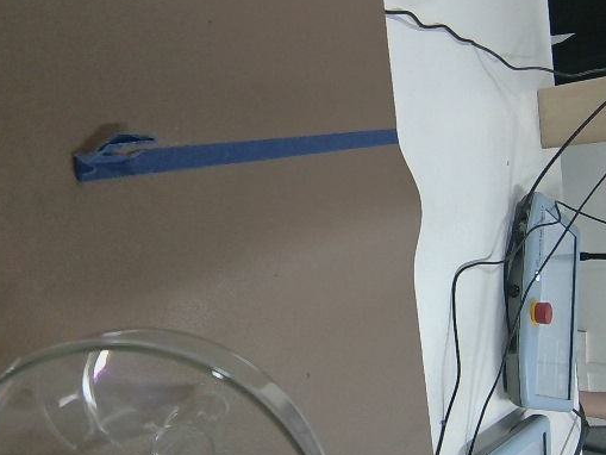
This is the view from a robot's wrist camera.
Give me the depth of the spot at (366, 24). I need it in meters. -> Roughly 0.338 m from the viewpoint.
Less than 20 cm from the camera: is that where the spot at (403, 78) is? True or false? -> False.
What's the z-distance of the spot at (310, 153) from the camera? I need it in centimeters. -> That's 29.6 cm.
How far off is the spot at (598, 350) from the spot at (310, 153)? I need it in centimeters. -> About 225.9 cm, straight-line.
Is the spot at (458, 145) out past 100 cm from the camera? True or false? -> False.
